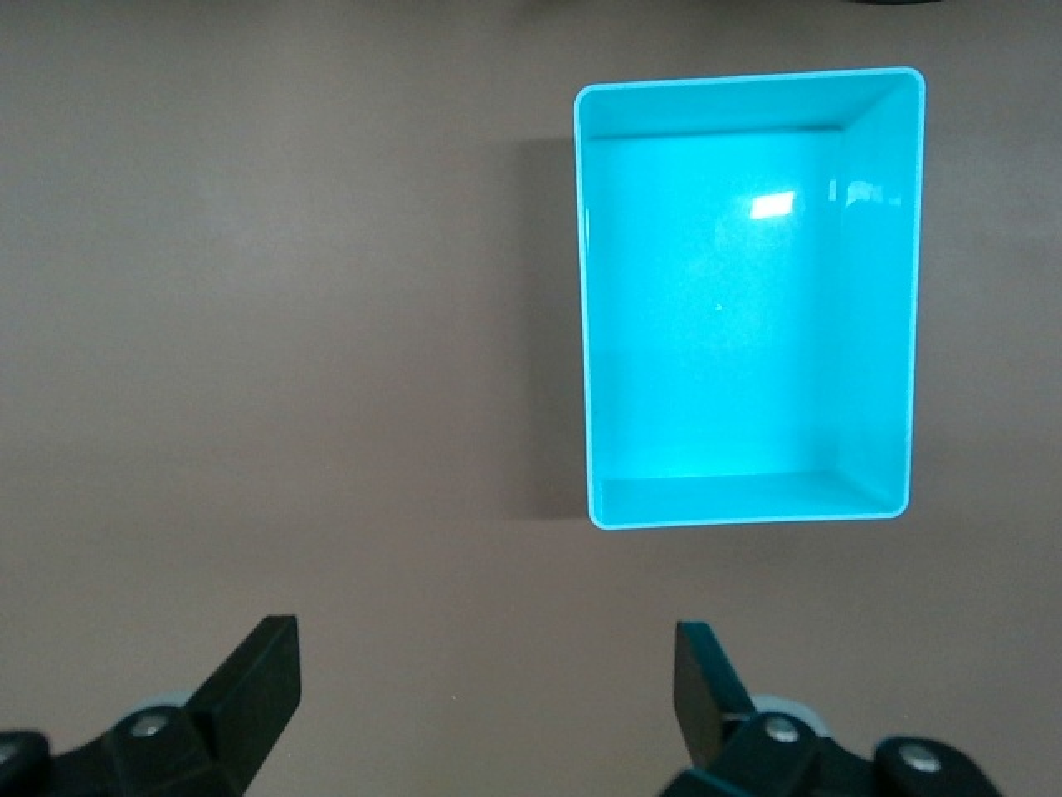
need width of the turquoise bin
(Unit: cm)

25.3

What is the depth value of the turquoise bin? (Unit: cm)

54.5

